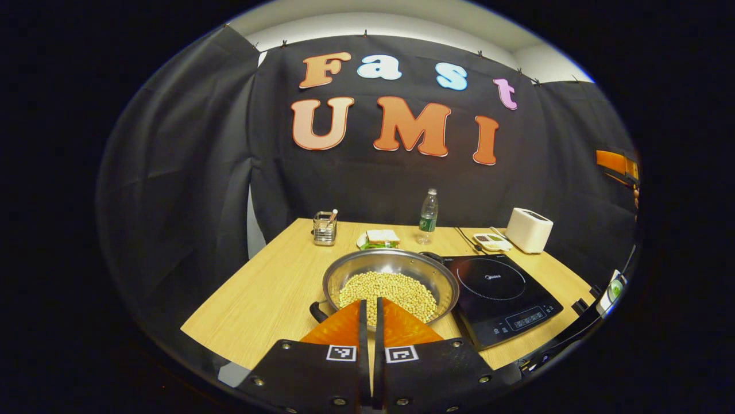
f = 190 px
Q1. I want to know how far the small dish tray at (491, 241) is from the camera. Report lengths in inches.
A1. Depth: 23.9 inches.

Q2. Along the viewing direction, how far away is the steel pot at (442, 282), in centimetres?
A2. About 35.0 centimetres.

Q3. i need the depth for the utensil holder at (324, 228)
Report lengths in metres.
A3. Roughly 0.595 metres from the viewpoint.

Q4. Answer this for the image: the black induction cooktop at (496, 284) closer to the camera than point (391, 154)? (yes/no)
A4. yes

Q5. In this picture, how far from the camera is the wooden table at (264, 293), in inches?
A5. It's roughly 12.8 inches from the lens.

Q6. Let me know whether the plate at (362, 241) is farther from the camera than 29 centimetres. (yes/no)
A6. yes

